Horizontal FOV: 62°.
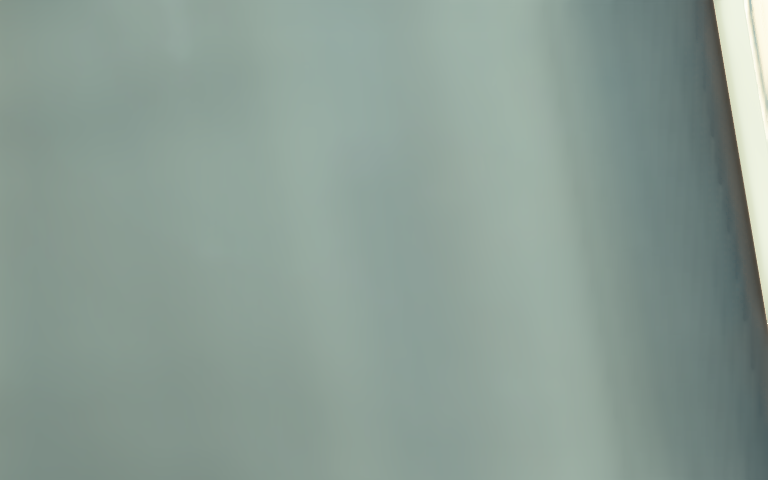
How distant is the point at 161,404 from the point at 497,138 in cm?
17.3

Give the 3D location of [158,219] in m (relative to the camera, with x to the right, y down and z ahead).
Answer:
(-0.091, -0.008, 0.256)

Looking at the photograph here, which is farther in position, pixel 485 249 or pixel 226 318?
pixel 226 318

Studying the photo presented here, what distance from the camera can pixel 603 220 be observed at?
0.206m

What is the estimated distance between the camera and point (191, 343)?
0.841 ft

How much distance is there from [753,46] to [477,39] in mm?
82

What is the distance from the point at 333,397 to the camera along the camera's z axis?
0.240 meters

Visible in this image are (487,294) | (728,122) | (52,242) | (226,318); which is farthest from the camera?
(52,242)

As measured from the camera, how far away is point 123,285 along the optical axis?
0.264 meters

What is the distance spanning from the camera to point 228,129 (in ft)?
0.797

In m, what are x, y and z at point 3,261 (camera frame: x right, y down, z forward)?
(-0.168, 0.009, 0.281)

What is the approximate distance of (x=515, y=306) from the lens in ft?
0.712

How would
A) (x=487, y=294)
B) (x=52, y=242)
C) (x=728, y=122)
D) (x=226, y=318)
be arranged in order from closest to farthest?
(x=728, y=122) < (x=487, y=294) < (x=226, y=318) < (x=52, y=242)

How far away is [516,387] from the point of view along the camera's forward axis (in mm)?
220

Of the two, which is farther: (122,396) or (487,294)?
(122,396)

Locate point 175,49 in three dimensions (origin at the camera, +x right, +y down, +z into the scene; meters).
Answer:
(-0.081, -0.074, 0.246)

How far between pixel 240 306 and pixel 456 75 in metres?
0.119

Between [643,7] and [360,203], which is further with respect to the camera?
[360,203]

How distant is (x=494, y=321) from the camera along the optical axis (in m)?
0.220

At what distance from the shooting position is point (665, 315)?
8.01 inches

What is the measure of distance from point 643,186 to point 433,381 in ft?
0.319

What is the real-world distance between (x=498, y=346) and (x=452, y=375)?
20mm
